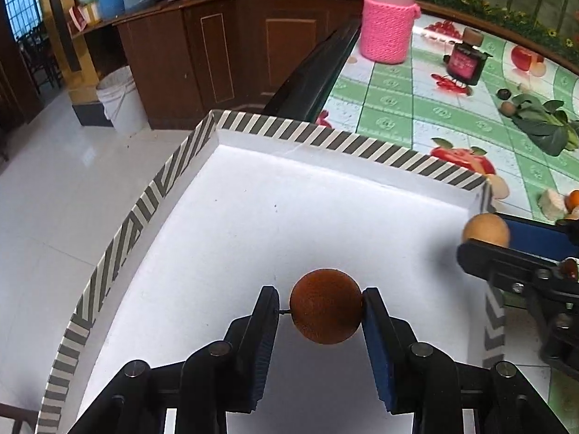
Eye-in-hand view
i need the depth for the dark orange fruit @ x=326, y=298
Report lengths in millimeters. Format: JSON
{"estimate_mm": 105}
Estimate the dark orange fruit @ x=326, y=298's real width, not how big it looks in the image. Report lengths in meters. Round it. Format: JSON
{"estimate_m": 0.03}
